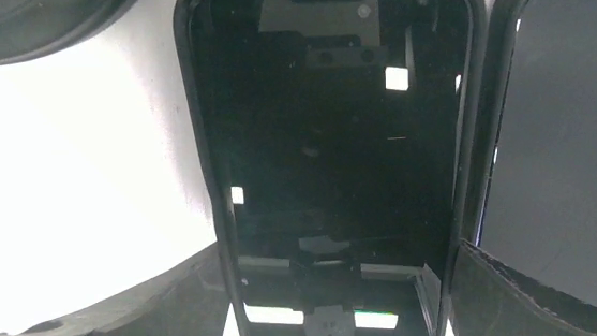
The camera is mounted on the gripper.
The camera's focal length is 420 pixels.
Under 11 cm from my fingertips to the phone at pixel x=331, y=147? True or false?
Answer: true
